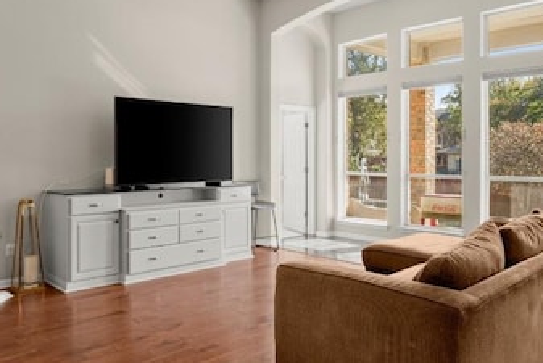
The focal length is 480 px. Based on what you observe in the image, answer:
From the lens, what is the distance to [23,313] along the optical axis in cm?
363

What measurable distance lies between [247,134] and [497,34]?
130 inches

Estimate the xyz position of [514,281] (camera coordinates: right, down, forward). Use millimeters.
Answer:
(1023, 418, 2177)

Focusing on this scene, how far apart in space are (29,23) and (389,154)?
15.8 feet

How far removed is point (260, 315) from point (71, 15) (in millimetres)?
3448

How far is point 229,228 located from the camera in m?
5.57

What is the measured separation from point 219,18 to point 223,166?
6.42ft

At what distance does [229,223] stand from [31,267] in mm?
2155

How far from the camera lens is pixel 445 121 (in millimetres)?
6443

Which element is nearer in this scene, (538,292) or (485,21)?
(538,292)

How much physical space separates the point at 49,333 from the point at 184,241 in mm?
1891

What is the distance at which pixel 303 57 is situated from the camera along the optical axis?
23.9ft

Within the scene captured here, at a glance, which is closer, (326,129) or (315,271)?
(315,271)

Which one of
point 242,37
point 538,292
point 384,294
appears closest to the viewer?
point 384,294

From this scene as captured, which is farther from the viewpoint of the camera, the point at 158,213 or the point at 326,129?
the point at 326,129

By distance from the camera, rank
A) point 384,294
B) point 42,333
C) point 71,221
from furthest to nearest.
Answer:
point 71,221 > point 42,333 > point 384,294

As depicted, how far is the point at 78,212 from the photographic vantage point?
14.0 ft

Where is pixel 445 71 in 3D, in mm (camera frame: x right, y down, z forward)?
(2206, -1420, 6333)

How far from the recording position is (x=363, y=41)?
7.16m

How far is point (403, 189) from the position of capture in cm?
684

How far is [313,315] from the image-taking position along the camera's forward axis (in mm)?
2244

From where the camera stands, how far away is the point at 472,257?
2.09m

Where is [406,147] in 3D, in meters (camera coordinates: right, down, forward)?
(1.84, -0.48, 6.83)
